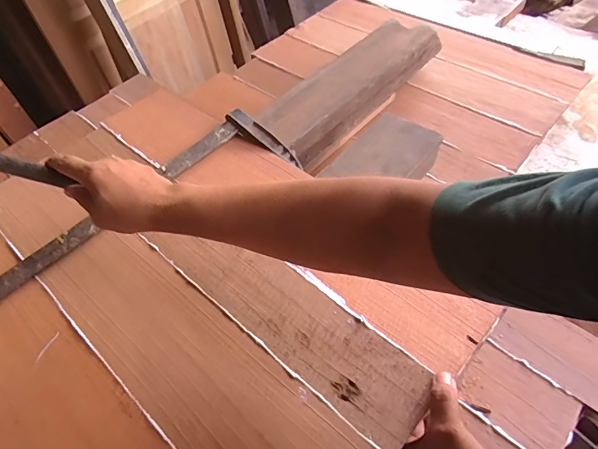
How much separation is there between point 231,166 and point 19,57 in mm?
1483

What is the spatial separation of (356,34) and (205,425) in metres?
1.02

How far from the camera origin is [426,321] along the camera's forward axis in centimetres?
47.1

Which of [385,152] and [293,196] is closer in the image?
[293,196]

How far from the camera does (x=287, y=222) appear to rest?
39.1 centimetres

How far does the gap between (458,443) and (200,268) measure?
0.34 meters

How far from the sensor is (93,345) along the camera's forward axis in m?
0.47

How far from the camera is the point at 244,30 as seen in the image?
2.12 metres

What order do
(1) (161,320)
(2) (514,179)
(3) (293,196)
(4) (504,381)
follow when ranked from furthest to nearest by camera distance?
(4) (504,381) → (1) (161,320) → (3) (293,196) → (2) (514,179)

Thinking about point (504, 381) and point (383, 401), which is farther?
point (504, 381)

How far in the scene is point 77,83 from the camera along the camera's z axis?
1.62m

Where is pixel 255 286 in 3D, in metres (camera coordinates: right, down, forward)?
(-0.055, 0.077, 0.509)

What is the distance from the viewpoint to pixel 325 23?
3.700ft

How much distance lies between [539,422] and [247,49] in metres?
2.13

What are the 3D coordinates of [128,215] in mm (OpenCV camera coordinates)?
(-185, -10, 434)

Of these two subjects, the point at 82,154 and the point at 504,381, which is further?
the point at 82,154

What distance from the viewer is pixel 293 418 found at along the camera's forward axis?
0.41m

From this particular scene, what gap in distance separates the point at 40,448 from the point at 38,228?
313mm

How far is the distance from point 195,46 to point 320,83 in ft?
4.45

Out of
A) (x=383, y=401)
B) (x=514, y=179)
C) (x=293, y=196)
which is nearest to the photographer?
(x=514, y=179)

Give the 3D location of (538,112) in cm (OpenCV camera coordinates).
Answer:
(50.0, -23.5, 88.9)

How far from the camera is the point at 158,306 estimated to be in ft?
1.63

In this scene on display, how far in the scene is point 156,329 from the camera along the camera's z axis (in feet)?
1.56
